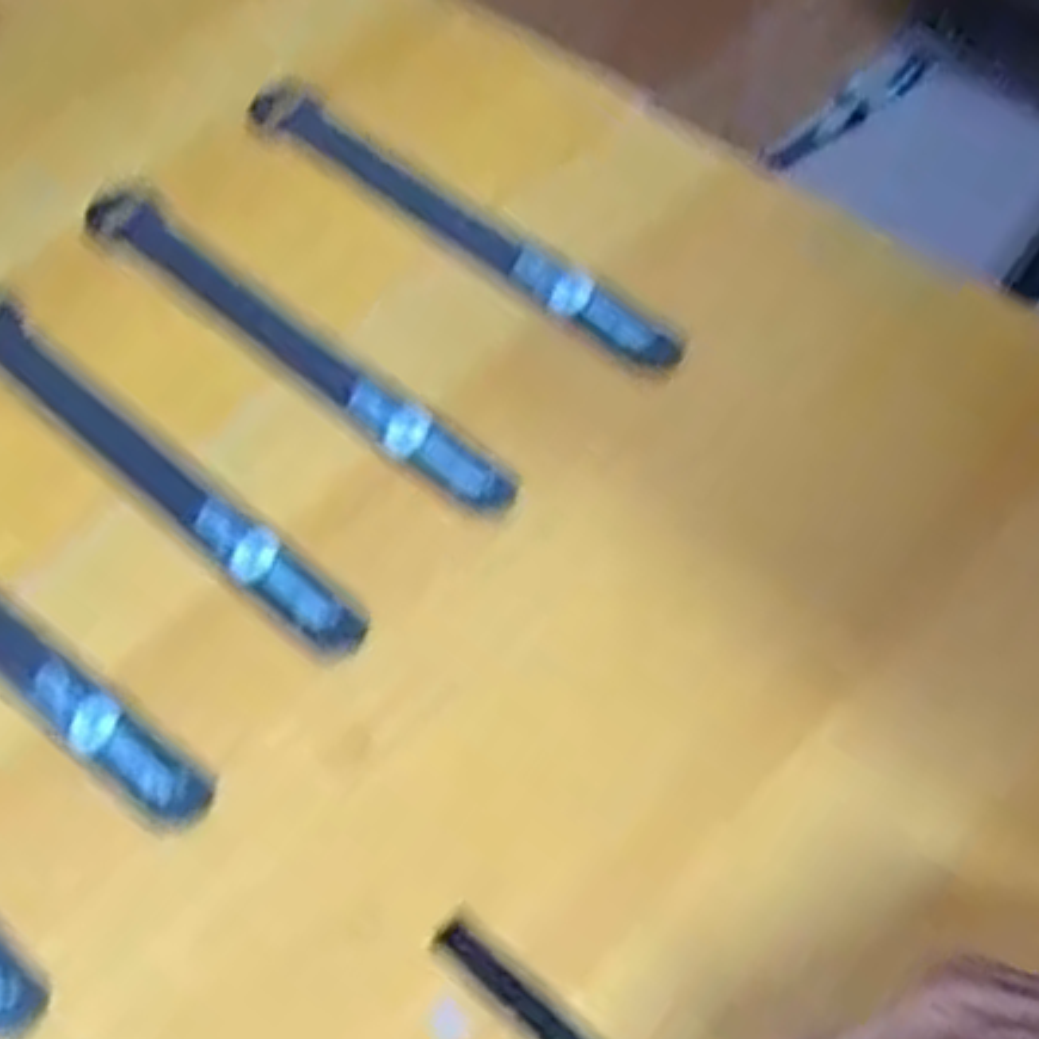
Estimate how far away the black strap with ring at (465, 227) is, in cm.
53.3
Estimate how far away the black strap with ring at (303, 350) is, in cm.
50.6
